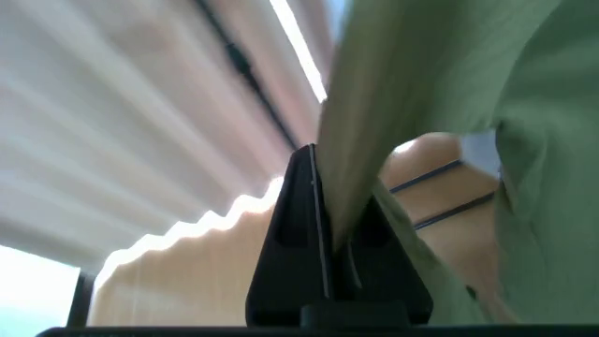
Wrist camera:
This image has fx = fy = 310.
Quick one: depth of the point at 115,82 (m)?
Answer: Approx. 0.743m.
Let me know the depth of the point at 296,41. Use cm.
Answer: Approx. 77.7cm.
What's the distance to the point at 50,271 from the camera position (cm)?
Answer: Approx. 131.0cm.
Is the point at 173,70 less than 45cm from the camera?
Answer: No.
